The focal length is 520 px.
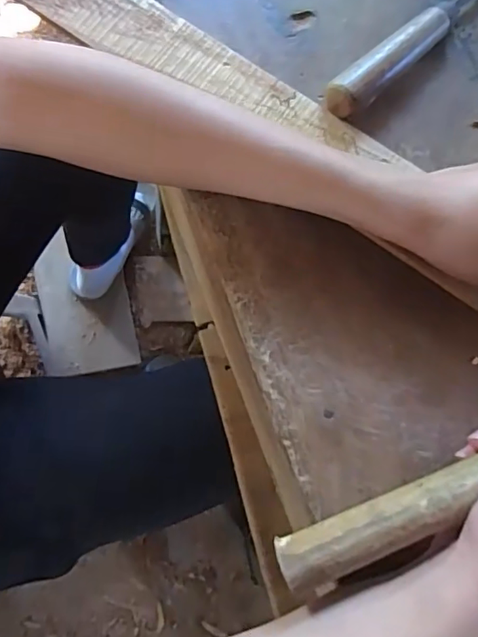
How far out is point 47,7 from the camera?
35.8 cm

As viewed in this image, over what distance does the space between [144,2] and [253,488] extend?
39.1cm

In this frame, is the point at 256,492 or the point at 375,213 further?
the point at 256,492

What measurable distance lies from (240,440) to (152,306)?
2.182 feet

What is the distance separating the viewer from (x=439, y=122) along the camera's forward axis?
0.396 m

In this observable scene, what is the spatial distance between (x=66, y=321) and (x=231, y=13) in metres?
0.754

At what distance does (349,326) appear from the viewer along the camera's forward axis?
364mm

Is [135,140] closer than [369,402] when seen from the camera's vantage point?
Yes

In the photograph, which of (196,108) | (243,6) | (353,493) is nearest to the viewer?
(196,108)

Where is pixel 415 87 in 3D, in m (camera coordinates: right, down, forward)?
(0.128, -0.173, 0.391)

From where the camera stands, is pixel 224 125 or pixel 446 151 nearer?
pixel 224 125

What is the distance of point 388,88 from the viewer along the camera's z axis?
376 millimetres

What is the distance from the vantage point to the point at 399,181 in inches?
12.71

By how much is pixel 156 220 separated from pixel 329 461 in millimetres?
833

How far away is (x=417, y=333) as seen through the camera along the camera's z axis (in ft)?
1.214

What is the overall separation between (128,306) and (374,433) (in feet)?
2.544

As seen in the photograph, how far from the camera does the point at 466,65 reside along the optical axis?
16.04 inches

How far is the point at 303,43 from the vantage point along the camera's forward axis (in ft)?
1.297

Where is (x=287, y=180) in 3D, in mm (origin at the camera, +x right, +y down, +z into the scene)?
(28, -86, 320)

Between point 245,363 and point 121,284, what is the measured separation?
2.201 feet

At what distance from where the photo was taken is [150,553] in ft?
3.388

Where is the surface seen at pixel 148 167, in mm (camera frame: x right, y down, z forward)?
(-59, -99, 325)

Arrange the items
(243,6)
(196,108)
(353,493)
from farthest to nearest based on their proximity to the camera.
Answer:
(243,6)
(353,493)
(196,108)
